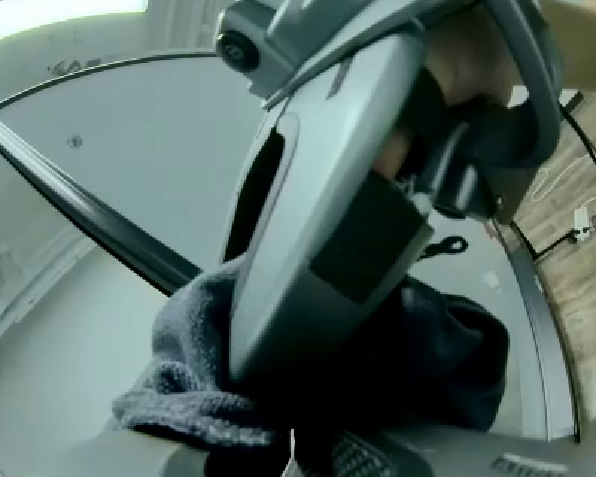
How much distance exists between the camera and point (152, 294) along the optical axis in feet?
5.17

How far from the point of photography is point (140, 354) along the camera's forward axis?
130.2cm

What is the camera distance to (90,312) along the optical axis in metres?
1.26

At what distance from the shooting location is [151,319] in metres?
1.48

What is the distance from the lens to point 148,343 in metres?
1.37

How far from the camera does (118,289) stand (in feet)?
4.77

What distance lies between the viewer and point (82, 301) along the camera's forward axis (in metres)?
1.26

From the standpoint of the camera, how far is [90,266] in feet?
4.64
